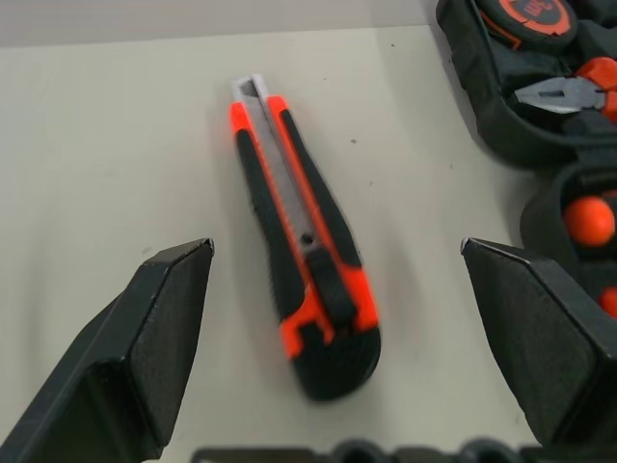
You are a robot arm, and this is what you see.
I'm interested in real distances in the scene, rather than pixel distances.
The direct distance between point (561, 91) and point (503, 156) works out to 0.04 m.
In the comparison between point (503, 156) and point (42, 217), the closer to the camera is point (42, 217).
distance from point (461, 23) to point (447, 155) is roughly 0.08 m
